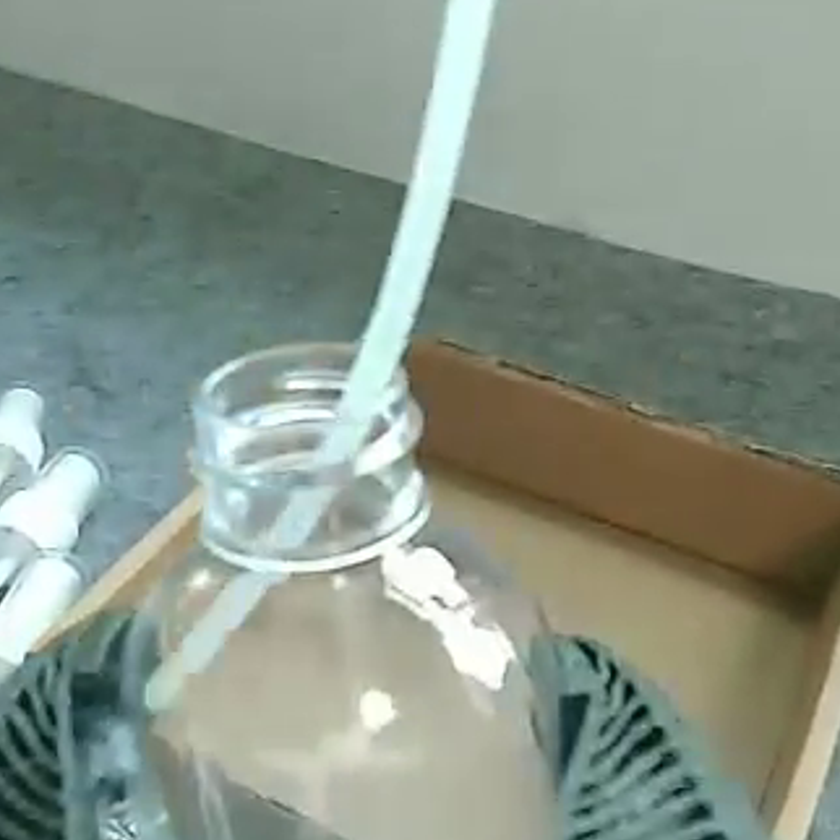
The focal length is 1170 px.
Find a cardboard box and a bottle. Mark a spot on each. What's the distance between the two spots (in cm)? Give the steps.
Cardboard box: pixel (718, 559), depth ≈ 32.5 cm
Bottle: pixel (345, 812), depth ≈ 10.1 cm
Offset in the image plane ≈ 9.7 cm
Depth offset = 32.5 - 10.1 = 22.4 cm
Distance = √(offset in the image plane² + depth offset²) = √(9.7² + 22.4²) = 24.4 cm
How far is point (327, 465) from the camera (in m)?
0.10
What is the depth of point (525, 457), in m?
0.34
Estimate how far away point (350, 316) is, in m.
0.42
